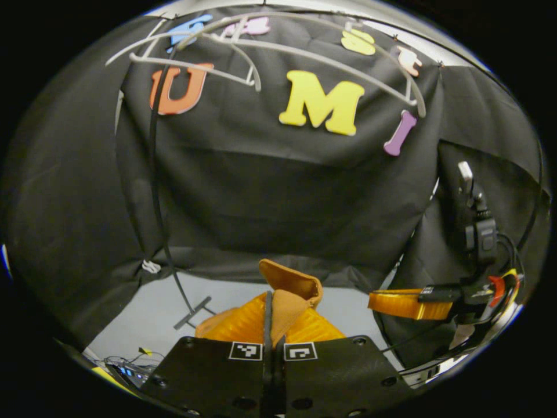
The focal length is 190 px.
Work out how far the surface at (232, 182) is from the camera's viewpoint. I need it in inches.

30.7 inches or so.

Not the pixel distance, the real one: how far is the surface at (278, 240) from the surface at (232, 182)? I need it in inches.

roughly 17.9 inches

Which is the far one, the surface at (402, 269) or the surface at (313, 119)?

The surface at (402, 269) is deeper.

Please compute the straight-line distance between the surface at (402, 269) and the surface at (313, 119). I need it in inches.

It comes to 46.4 inches.

I need to know if the surface at (259, 90) is closer than 50 inches to the camera. True or false?

True.

